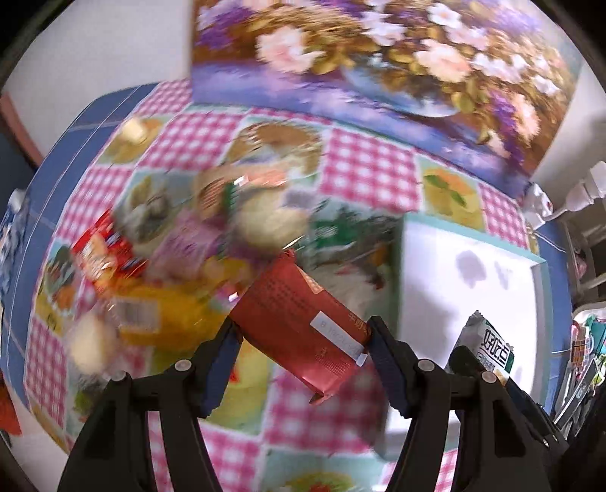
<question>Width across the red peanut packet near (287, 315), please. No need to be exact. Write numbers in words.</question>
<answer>four centimetres</answer>
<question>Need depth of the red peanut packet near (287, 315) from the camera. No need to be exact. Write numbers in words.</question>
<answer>ten centimetres</answer>
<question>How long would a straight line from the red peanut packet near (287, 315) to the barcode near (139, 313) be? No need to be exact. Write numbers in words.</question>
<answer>twelve centimetres</answer>
